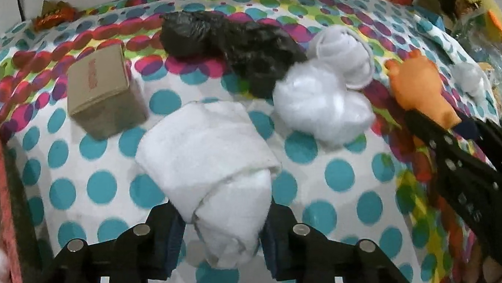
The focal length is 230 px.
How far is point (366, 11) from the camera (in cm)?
24.7
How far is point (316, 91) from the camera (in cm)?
12.1
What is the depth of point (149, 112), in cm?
16.3
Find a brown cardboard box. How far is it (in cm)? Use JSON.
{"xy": [105, 102], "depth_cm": 12.2}
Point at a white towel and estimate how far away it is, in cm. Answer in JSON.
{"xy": [207, 157], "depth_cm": 9.2}
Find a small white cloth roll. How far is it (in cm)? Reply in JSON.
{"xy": [336, 45], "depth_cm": 14.3}
